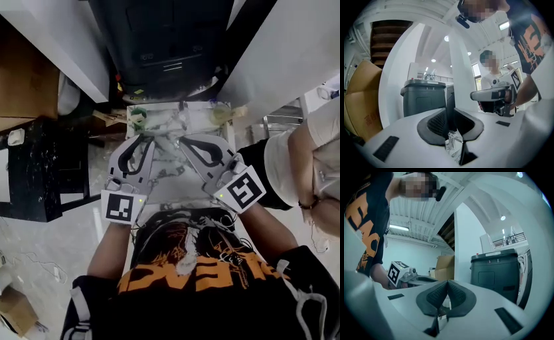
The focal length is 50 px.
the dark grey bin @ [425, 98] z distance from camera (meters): 0.484
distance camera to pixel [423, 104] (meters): 0.457
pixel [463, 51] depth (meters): 0.659
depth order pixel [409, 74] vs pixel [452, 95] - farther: pixel [409, 74]
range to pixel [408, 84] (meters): 0.403
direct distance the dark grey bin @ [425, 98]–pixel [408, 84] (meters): 0.219
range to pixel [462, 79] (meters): 0.616
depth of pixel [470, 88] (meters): 0.540
